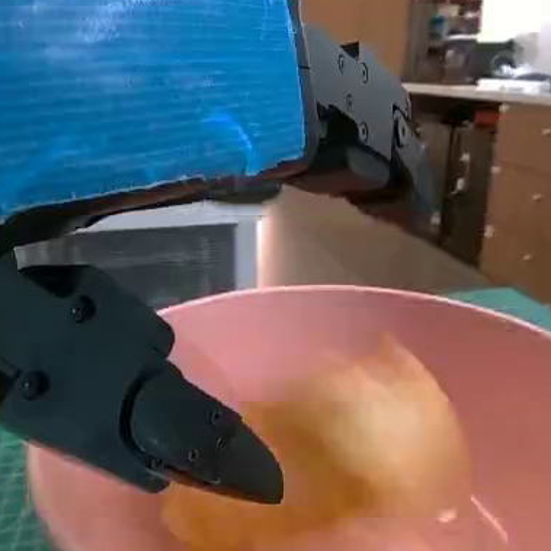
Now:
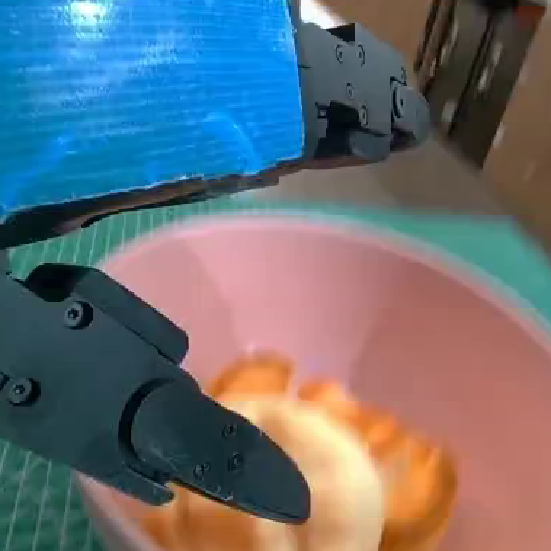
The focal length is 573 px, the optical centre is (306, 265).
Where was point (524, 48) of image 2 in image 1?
[489, 146]
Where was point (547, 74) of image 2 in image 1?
[517, 163]
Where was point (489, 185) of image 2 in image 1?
[490, 276]
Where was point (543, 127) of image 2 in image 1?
[527, 211]
